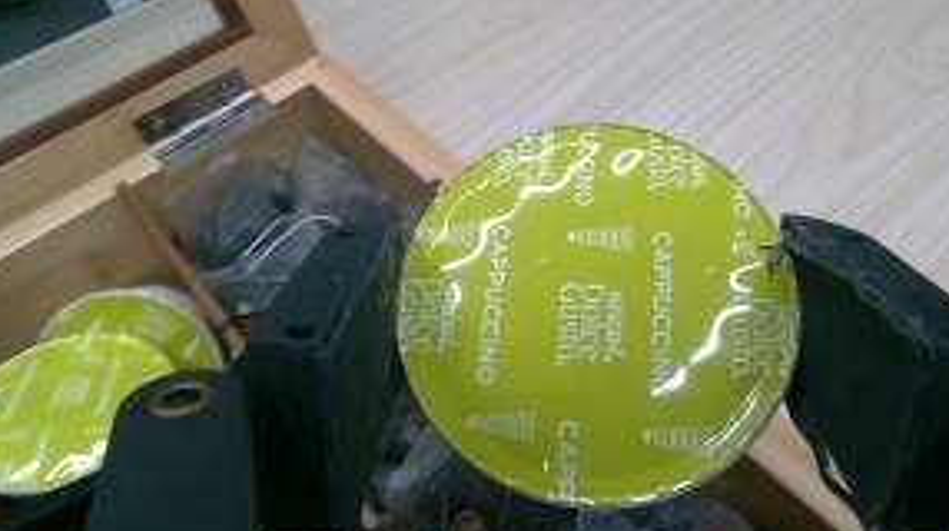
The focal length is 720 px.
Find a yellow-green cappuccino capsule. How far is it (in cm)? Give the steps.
Position in the image: (595, 316)
Opposite edges: (399, 315), (801, 315)
Size in the image = 801 − 399 = 402 px
True size ≈ 4.8 cm
Depth = focal length × true size ÷ size in the image = 720 × 4.8 ÷ 402 = 8.6 cm
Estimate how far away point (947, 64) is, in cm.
33.8
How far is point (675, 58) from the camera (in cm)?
35.5
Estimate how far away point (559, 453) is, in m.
0.079
